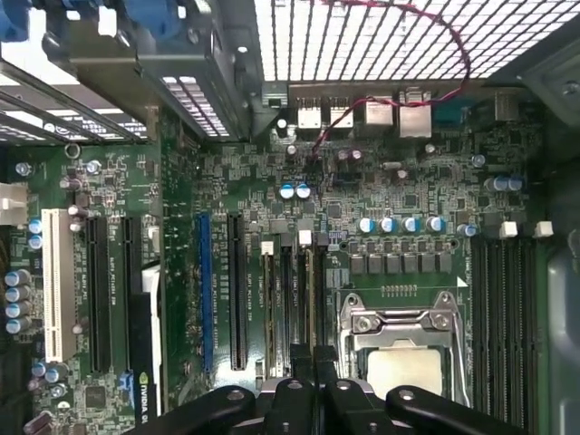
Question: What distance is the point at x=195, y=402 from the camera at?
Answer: Depth: 98 millimeters.

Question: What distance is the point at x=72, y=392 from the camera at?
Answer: Depth: 211 millimeters.

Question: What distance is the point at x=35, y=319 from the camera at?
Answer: Depth: 210 millimeters.

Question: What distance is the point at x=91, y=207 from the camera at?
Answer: Depth: 211 millimeters.

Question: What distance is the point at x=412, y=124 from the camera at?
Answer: Depth: 185 millimeters.

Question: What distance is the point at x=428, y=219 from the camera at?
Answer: Depth: 212 millimeters.

